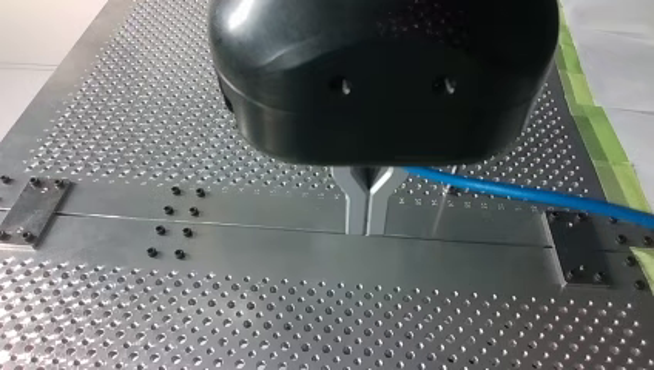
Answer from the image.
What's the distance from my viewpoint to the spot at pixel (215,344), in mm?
The spot at pixel (215,344) sits about 451mm away.

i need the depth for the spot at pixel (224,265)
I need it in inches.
It's roughly 20.0in from the lens.

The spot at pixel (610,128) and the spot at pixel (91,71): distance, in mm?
776mm

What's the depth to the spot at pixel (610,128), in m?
It's 0.670m away.

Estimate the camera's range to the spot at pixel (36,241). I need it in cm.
51.9cm from the camera.

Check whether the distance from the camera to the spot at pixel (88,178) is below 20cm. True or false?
false

